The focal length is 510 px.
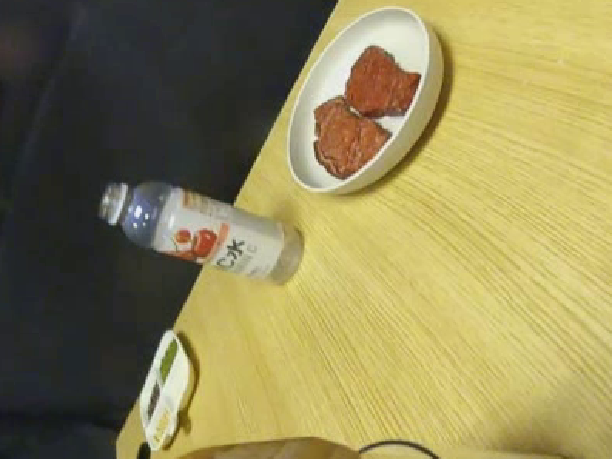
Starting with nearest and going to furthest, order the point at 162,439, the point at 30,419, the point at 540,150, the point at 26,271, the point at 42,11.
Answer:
the point at 540,150, the point at 42,11, the point at 162,439, the point at 26,271, the point at 30,419

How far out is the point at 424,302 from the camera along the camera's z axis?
12.69 inches

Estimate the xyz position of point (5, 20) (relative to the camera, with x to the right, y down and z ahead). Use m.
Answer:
(-0.355, -0.323, 0.497)

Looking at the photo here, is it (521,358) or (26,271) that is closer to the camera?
(521,358)

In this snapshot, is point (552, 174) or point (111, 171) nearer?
point (552, 174)

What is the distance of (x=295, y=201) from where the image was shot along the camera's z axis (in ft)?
1.740

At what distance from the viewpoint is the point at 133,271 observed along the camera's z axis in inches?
28.92

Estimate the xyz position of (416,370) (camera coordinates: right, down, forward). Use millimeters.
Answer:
(75, 99, 303)

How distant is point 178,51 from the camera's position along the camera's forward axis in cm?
60.0

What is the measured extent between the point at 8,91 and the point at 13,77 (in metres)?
0.022

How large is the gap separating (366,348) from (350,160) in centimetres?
18.2

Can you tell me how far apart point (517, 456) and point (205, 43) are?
2.010 ft

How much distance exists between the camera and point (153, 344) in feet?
2.710

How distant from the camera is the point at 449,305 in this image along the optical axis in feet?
0.994

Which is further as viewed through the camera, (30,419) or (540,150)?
(30,419)

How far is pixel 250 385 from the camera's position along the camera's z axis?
1.560 ft

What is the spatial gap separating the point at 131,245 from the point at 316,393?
448mm

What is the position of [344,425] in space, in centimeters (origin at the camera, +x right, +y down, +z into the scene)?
(3.4, 15.9, 33.5)

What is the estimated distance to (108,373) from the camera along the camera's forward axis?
826mm

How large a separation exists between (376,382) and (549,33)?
0.301m

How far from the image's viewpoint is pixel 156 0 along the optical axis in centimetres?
55.9

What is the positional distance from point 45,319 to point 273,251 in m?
0.494

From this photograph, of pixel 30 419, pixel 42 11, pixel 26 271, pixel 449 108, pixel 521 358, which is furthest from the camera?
pixel 30 419
